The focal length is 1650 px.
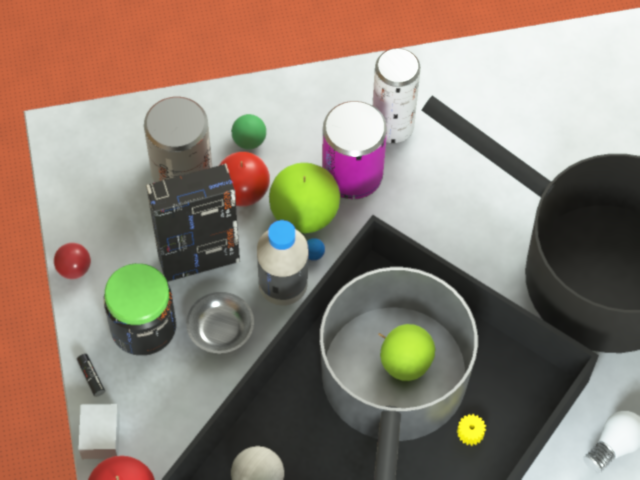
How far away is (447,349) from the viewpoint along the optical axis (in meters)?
1.878

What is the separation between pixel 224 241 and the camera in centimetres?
187.8

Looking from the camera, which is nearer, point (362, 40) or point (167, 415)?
point (167, 415)

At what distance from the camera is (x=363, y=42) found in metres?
2.977

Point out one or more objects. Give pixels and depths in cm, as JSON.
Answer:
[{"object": "block", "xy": [99, 431], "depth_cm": 180.3}]

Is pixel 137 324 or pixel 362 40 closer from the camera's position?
pixel 137 324

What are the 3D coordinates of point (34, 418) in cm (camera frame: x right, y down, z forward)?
(-45.5, 28.4, 263.4)

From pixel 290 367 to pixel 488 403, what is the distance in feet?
0.742

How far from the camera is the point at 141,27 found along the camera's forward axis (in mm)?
2988

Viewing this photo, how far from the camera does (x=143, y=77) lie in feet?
9.639

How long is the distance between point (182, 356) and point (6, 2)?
1.332 m

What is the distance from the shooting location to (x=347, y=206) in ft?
6.466

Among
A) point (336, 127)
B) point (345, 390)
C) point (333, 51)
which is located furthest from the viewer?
point (333, 51)

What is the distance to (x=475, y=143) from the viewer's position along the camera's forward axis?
6.117 feet

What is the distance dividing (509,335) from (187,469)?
15.76 inches

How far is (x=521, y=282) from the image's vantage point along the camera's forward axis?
1926 millimetres

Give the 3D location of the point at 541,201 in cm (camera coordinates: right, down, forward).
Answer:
(24.7, -4.3, 184.5)

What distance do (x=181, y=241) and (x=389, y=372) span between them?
0.898ft
